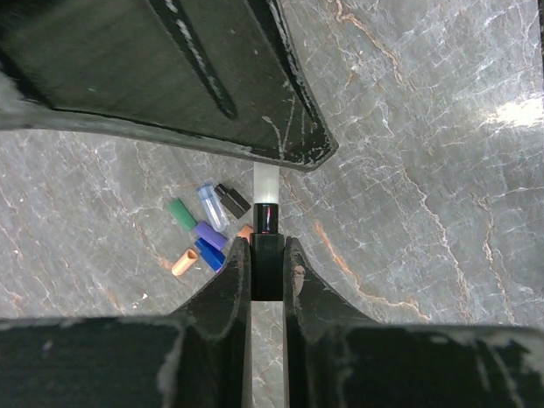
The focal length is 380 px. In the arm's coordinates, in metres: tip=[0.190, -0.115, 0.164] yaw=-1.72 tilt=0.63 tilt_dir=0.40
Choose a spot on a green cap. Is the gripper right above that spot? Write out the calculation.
Green cap: pixel (177, 210)
Spot straight below the gripper: (345, 155)
Offset right in the picture ≈ -0.148 m
Offset up in the picture ≈ -0.061 m
Picture right, in the arm's axes = (cos(yaw), sin(yaw)) = (cos(-1.72), sin(-1.72)) = (-0.149, -0.989)
Picture up, in the arm's axes = (-sin(yaw), cos(yaw)) = (0.989, -0.149)
Move = offset right × picture right + offset up × picture up = -0.148 × (-0.149, -0.989) + (-0.061) × (0.989, -0.149) = (-0.038, 0.155) m
New position = tip + move = (0.190, -0.115) + (-0.038, 0.155) = (0.152, 0.040) m
Length of the move = √((-0.038)² + 0.155²) = 0.160 m
Lined up (within 0.02 m)? 0.160 ≥ 0.02, so no
